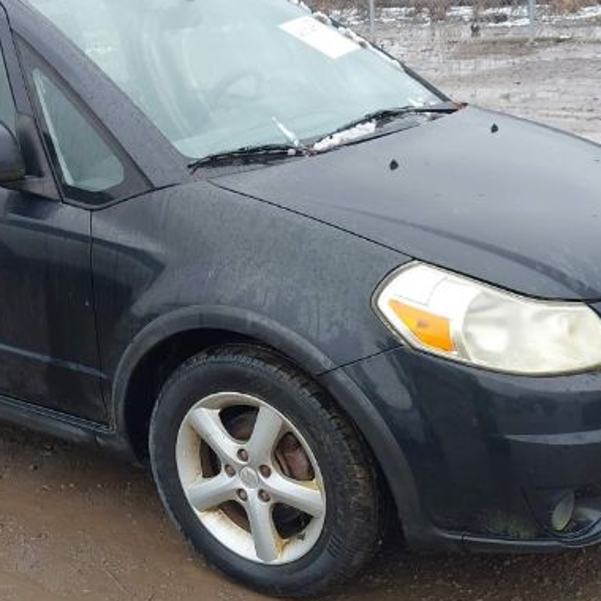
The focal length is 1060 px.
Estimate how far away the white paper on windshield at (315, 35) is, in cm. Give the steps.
Endpoints: (278, 25), (361, 48)
Real size: about 32.1 cm
Size in the image = sqrt((361 - 278)^2 + (48 - 25)^2) = 86 px
Distance = focal length * real size / size in the image = 1060 * 32.1 / 86 = 395.7 cm
